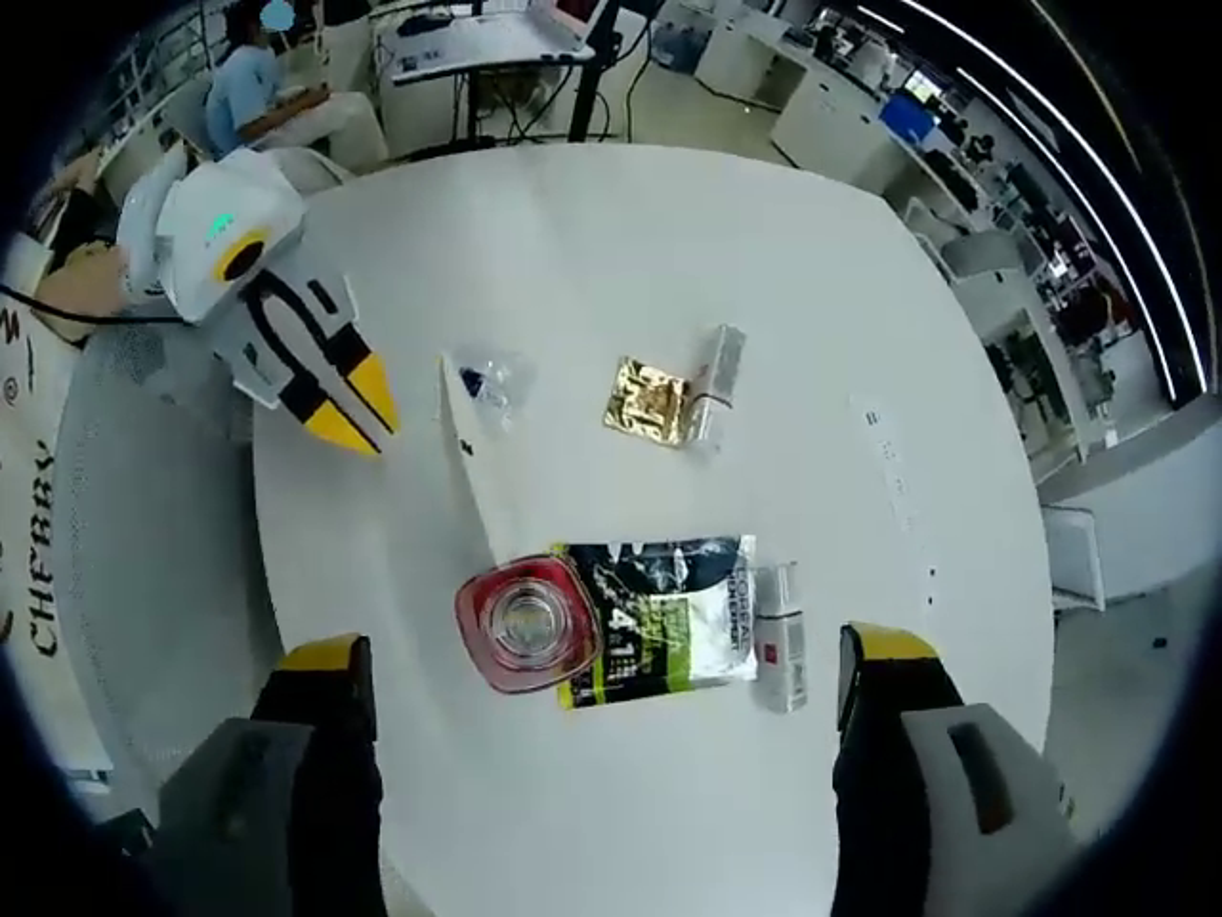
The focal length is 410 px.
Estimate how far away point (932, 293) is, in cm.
54.9
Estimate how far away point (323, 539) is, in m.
0.24
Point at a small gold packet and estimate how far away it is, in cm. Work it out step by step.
Location: (646, 396)
Opposite edges: (613, 390), (680, 412)
Size in pixels = sqrt((680 - 613)^2 + (412 - 390)^2) = 71 px
True size: about 5.8 cm
Distance from the camera = focal length * true size / size in pixels = 410 * 5.8 / 71 = 33.5 cm
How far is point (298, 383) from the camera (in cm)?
16.6
